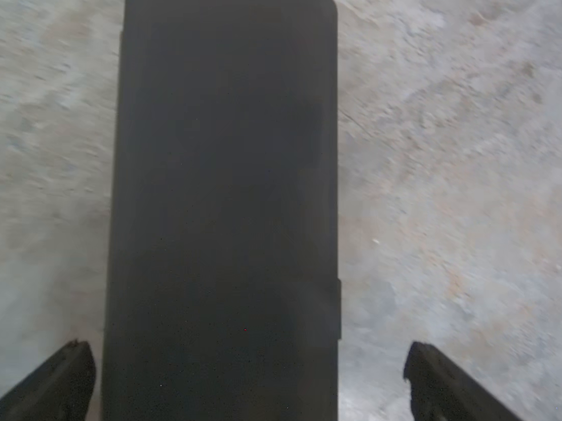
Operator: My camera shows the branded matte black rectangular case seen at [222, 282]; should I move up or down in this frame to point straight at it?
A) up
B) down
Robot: A
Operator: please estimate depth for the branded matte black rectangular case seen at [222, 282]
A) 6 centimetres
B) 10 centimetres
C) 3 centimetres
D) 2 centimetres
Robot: B
